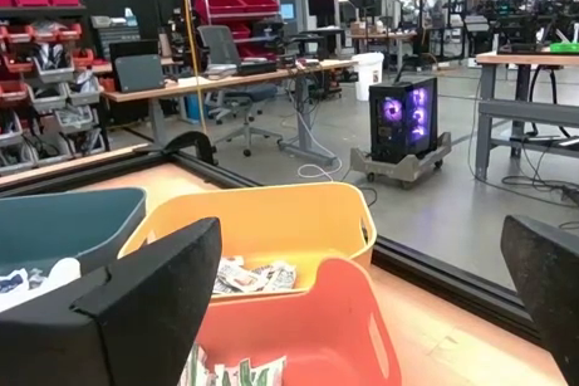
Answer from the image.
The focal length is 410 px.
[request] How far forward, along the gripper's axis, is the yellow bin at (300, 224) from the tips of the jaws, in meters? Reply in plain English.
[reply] Moving straight along its axis, the tool tip reaches the level of the yellow bin at (300, 224) after 0.30 meters.
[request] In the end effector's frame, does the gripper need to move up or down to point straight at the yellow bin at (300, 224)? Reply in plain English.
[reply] To aim directly at the yellow bin at (300, 224), the end effector must shift, in its own frame, down.
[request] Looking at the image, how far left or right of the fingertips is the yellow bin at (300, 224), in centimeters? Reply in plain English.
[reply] The arm's lateral step to align the jaws with the yellow bin at (300, 224) is 3 centimeters left.
